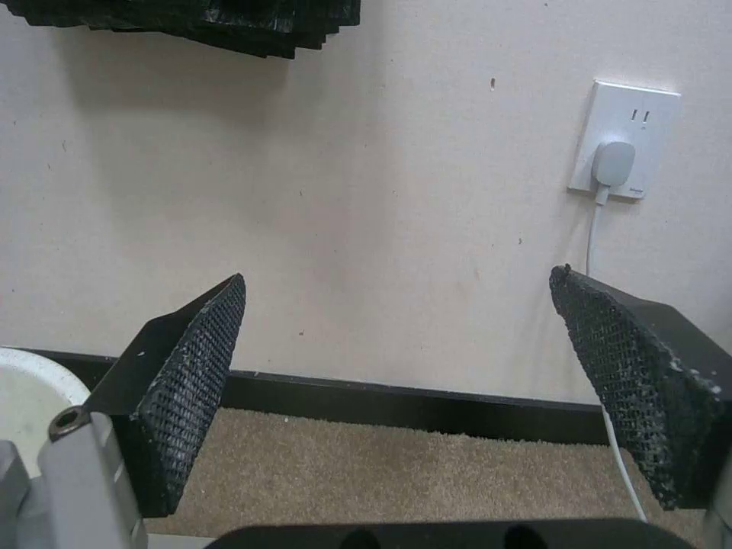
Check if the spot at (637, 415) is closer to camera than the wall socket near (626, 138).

Yes.

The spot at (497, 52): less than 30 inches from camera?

Yes.

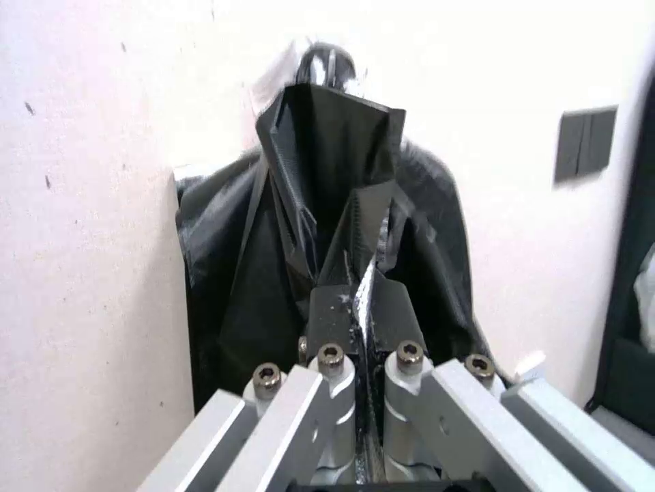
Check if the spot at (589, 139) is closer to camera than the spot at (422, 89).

No.

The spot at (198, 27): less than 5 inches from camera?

No.

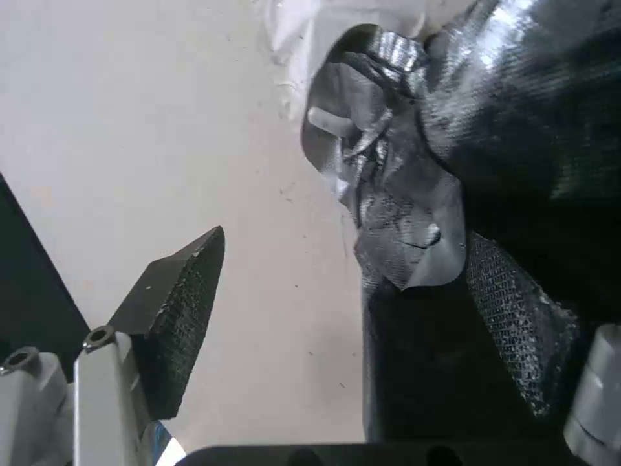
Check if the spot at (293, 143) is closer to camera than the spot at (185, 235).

Yes.

